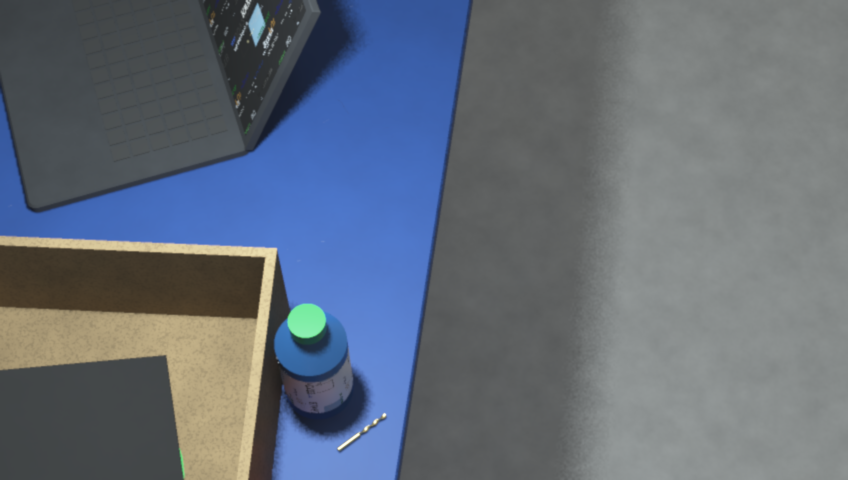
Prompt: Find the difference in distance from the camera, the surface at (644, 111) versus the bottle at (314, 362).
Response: Something like 1.29 m.

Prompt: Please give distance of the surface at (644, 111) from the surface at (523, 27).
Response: roughly 0.27 m

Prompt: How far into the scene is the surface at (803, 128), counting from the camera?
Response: 2.41 m from the camera.

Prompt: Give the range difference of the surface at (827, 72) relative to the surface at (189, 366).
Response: 1.22 m behind.

